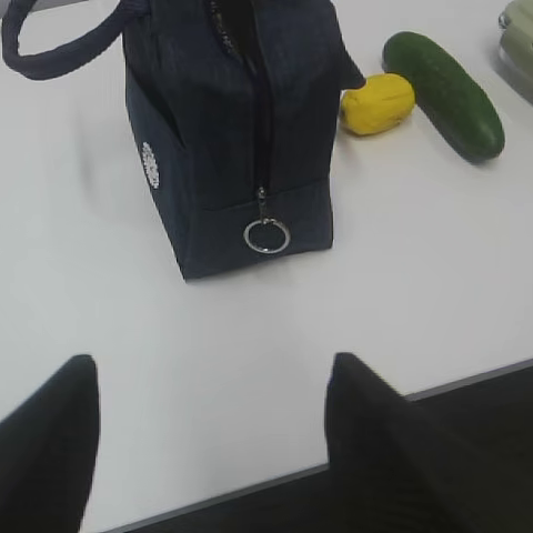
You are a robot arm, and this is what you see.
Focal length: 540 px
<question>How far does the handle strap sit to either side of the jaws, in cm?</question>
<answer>Left: 9.8 centimetres.</answer>
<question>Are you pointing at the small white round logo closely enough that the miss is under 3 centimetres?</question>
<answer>No.</answer>
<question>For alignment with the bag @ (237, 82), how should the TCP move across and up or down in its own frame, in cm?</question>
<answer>Right: 1.6 centimetres, then up: 4.9 centimetres.</answer>
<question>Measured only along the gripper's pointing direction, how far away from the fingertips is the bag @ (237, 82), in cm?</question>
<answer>21.8 centimetres.</answer>
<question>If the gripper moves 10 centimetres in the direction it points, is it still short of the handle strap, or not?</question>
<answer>Yes.</answer>
